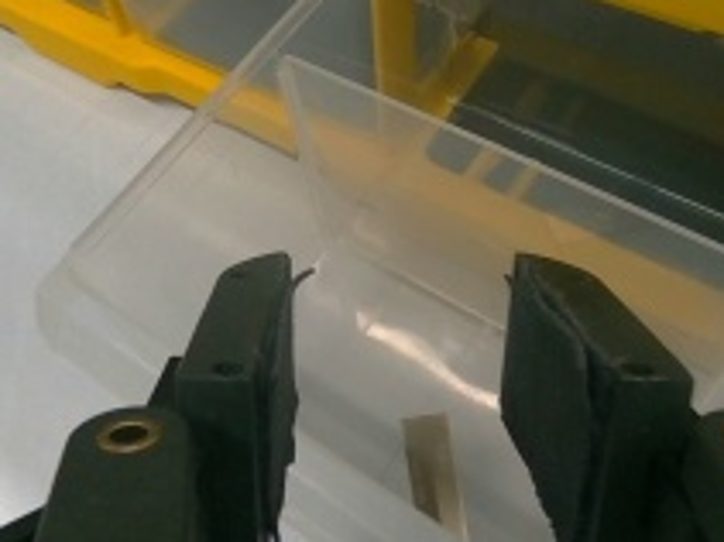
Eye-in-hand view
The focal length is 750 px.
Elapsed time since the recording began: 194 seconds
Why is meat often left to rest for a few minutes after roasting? Resting helps the meat hold on to its juices when it is cut.
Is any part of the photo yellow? Yes, there is a yellow frame in the background.
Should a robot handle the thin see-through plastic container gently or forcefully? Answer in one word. Gently
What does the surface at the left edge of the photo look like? It is a plain, pale grey or whitish surface.
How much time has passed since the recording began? 194 seconds
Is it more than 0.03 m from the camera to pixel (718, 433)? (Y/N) Y
